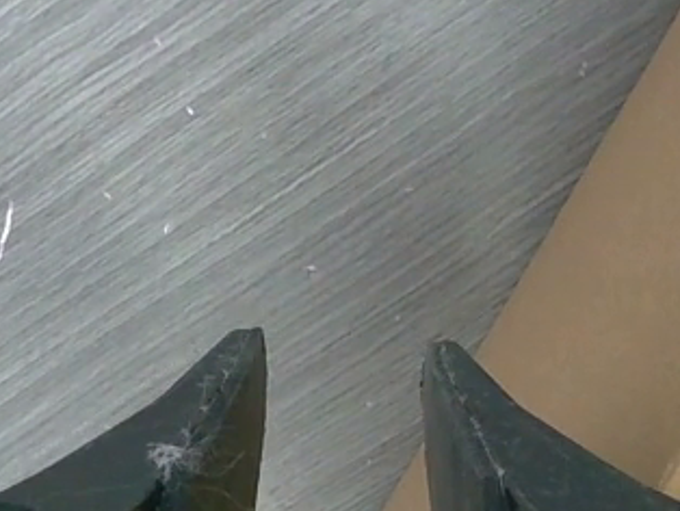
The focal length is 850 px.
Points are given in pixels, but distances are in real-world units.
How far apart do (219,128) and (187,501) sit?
0.755 ft

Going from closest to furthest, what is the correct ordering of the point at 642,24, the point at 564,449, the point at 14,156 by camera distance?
the point at 564,449 → the point at 642,24 → the point at 14,156

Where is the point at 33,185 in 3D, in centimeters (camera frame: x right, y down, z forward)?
(-11.1, -2.6, 30.9)

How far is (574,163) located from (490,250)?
0.04 metres

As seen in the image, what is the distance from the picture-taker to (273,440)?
31.0 centimetres

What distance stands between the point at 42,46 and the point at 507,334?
0.631ft

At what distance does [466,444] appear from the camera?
3.78 inches

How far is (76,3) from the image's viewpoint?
0.30 m

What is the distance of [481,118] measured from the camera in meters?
0.29

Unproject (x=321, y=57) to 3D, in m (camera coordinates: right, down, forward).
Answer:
(-0.006, -0.069, 0.297)

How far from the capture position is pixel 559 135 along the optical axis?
0.29m

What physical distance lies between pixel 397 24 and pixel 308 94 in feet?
0.13

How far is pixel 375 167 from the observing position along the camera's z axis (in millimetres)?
299

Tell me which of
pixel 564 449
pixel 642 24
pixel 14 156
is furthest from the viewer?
pixel 14 156

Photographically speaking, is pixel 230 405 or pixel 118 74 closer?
pixel 230 405

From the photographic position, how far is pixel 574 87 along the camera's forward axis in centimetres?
29.1

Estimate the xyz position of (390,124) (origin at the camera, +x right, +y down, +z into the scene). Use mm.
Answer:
(18, -46, 297)

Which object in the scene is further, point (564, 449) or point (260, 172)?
point (260, 172)

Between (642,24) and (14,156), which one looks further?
(14,156)

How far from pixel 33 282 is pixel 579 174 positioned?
200mm

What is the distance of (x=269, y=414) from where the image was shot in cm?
30.9

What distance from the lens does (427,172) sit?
0.30 meters

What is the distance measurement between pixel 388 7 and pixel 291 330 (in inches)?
4.67
